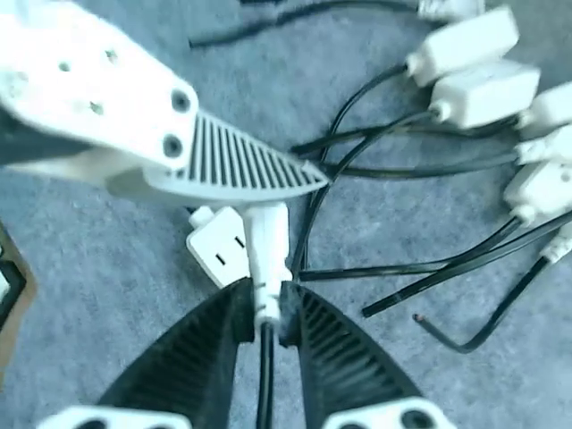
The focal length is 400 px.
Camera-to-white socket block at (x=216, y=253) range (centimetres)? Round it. 18 centimeters
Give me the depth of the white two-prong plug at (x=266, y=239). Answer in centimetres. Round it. 13 centimeters
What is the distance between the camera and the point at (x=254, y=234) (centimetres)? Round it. 13 centimeters
